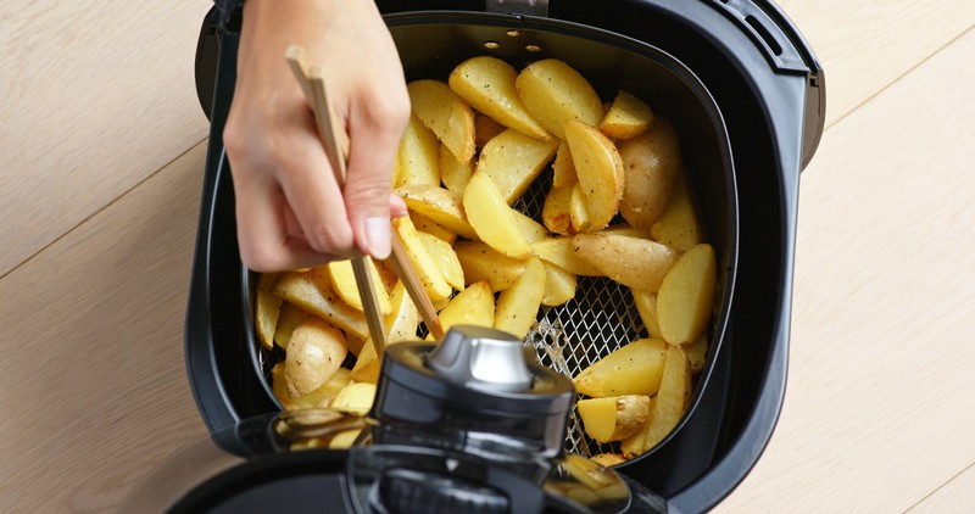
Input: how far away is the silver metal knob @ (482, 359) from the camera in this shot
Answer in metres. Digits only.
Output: 0.56
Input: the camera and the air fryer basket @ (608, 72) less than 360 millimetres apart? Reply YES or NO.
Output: NO
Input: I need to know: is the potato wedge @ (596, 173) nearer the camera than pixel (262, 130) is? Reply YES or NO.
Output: NO
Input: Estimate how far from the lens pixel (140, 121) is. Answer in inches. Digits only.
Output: 37
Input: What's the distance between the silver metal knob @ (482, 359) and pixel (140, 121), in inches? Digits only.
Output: 18
